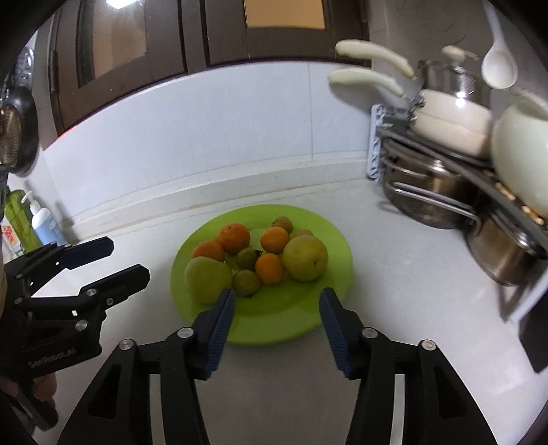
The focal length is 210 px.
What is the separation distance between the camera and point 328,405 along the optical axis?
128 mm

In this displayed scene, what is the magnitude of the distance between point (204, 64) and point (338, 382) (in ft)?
1.662

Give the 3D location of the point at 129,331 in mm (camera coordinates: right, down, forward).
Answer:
(-175, 115, 187)

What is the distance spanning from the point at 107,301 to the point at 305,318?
0.526 ft

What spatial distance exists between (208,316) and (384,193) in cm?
38.8

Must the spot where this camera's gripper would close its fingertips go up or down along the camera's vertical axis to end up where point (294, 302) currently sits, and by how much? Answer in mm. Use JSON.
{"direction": "down", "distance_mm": 31}

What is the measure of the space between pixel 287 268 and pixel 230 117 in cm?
26.7

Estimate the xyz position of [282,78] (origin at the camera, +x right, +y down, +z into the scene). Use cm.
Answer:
(0.9, -26.5, 28.4)

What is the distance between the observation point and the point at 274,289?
0.737 feet

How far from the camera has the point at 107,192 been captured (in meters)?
0.323

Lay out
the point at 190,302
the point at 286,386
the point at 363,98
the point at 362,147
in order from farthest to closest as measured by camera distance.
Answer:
the point at 362,147 → the point at 363,98 → the point at 190,302 → the point at 286,386

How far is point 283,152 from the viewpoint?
1.222ft

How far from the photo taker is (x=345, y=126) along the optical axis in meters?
0.358

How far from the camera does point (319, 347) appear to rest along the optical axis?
0.567ft

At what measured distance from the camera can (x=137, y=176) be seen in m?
0.326

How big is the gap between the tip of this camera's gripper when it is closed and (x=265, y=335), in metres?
0.067

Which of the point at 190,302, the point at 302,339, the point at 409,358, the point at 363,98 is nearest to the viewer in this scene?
the point at 409,358

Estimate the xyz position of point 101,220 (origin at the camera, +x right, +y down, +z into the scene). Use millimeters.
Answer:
(-383, -32, 341)

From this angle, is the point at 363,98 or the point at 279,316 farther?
the point at 363,98

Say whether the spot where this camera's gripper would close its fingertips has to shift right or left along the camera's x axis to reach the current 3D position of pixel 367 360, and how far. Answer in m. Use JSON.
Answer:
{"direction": "right", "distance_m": 0.033}

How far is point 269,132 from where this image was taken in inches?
13.49

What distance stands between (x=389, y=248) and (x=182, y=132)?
1.233 feet

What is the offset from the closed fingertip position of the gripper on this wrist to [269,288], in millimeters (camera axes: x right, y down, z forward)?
(-9, 21, 96)

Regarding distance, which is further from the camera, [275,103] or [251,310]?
[275,103]

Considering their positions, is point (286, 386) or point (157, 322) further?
point (157, 322)

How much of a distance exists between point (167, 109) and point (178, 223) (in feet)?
0.672

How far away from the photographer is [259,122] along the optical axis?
32.7 centimetres
